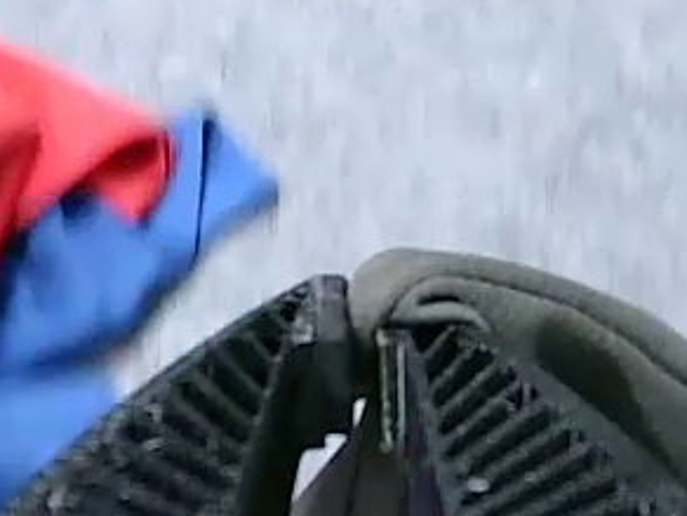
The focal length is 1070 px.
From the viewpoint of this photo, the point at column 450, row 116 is 0.33 m away.
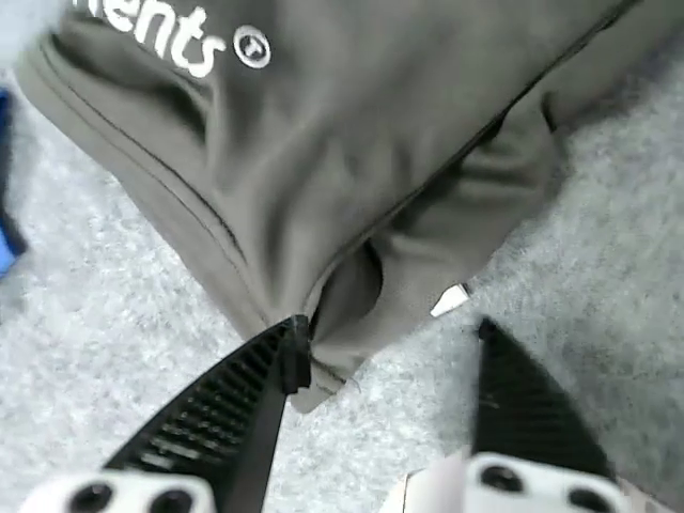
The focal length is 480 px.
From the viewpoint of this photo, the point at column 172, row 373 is 0.22 m away.
